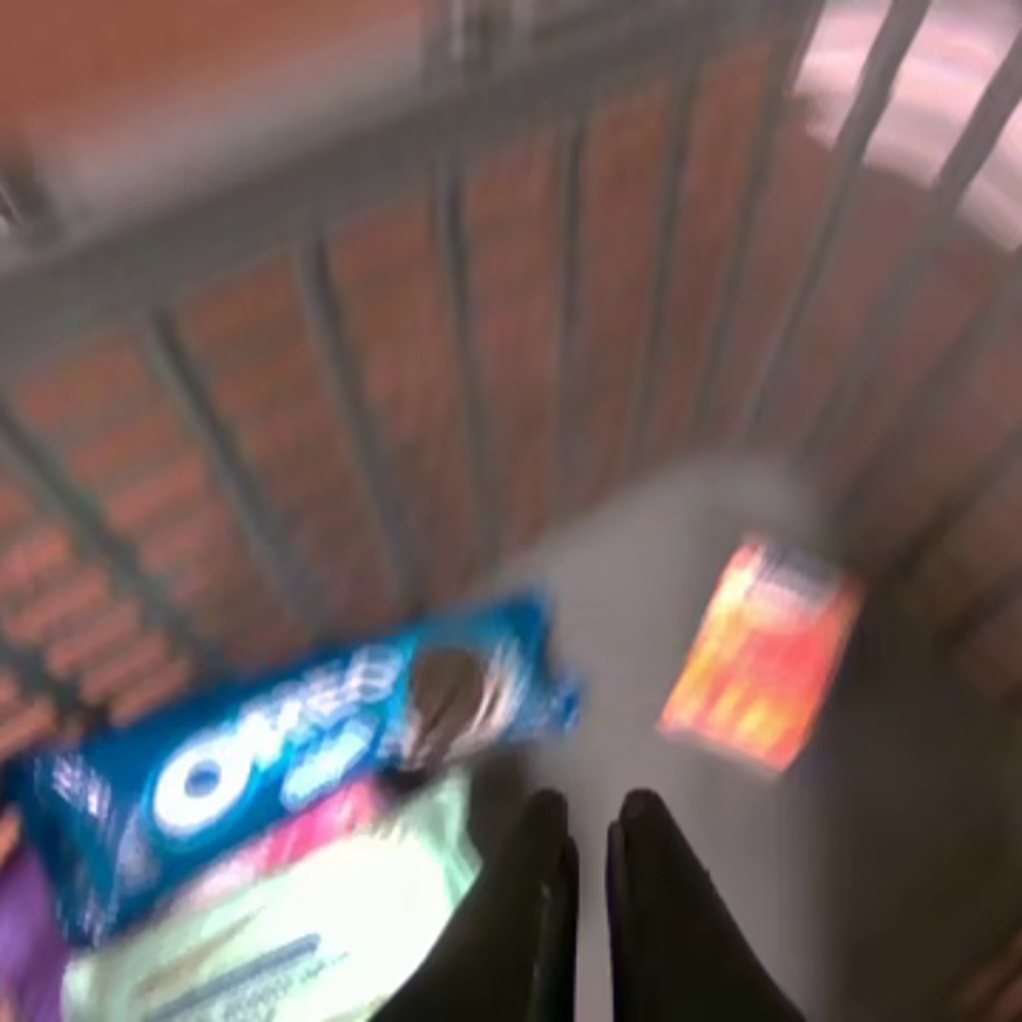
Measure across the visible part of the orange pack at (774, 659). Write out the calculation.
Actual size ≈ 5.7 cm
Opposite edges: (698, 627), (829, 682)
Apparent size = √((829 - 698)² + (682 - 627)²) = 142 px
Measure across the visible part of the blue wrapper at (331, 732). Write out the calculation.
Actual size ≈ 18.5 cm
Opposite edges: (42, 857), (545, 641)
Apparent size = √((545 - 42)² + (857 - 641)²) = 547 px
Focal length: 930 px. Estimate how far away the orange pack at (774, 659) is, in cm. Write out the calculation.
Depth = focal length × actual size / apparent size = 930 × 5.7 / 142 = 37.3 cm
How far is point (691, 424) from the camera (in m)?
0.392
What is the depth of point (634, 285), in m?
0.289
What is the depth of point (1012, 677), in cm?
36.4
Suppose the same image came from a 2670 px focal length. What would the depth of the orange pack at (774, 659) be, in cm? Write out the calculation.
Depth = focal length × actual size / apparent size = 2670 × 5.7 / 142 = 107.2 cm
